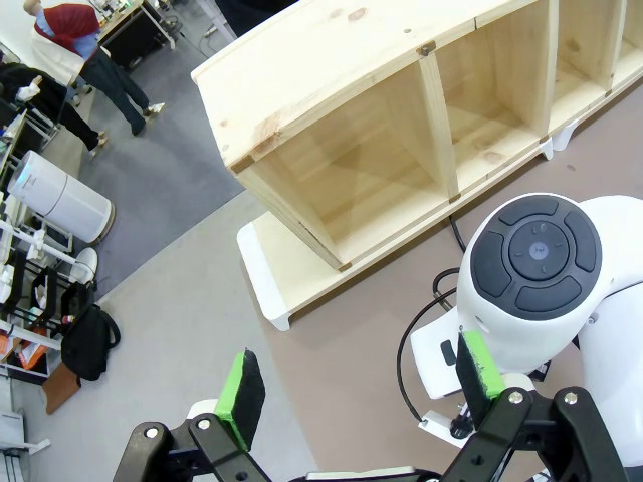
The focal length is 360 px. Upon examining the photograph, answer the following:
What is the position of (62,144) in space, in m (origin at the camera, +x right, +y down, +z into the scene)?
(-3.281, -1.299, 3.674)

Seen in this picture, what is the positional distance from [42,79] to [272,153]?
10.389ft

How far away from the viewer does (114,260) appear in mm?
2208

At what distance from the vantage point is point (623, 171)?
45.9cm

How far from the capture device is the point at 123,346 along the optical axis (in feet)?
6.09

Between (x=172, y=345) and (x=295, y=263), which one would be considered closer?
(x=295, y=263)

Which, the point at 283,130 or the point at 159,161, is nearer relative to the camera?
the point at 283,130

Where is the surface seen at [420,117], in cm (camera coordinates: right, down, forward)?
(11.4, -14.8, 39.2)

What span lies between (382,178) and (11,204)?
2.67m

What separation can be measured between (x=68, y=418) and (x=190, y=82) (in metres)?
2.78

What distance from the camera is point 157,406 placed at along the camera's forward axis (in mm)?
1609

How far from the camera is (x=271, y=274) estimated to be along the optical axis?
0.58 meters

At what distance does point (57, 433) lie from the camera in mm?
1814

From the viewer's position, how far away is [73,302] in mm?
2091

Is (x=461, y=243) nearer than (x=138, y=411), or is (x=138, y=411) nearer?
(x=461, y=243)

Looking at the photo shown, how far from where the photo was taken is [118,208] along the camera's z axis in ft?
7.99

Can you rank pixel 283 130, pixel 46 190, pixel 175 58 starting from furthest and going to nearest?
pixel 175 58
pixel 46 190
pixel 283 130

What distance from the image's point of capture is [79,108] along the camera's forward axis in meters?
3.92

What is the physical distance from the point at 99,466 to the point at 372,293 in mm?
2113

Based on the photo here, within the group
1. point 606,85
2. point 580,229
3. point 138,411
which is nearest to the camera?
point 580,229

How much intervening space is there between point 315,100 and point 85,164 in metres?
3.68

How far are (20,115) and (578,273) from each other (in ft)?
17.61

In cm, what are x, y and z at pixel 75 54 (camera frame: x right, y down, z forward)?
(-184.9, -144.5, 202.1)
